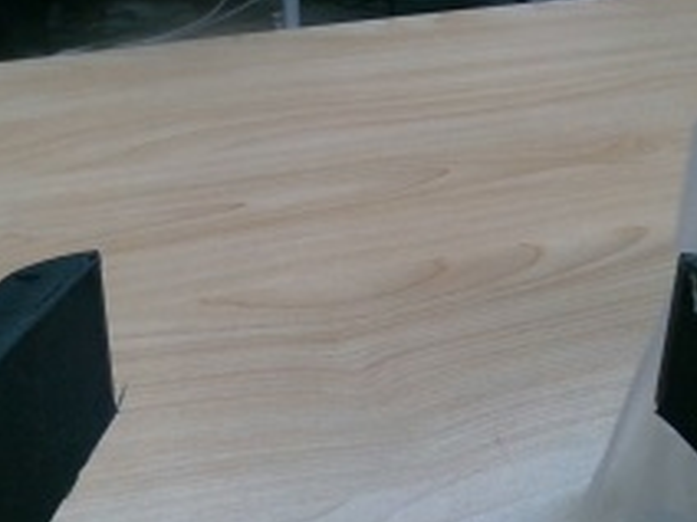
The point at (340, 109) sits 0.382m from the camera.
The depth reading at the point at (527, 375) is 0.252m.
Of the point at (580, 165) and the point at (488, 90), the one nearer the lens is the point at (580, 165).
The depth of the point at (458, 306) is 0.275m.
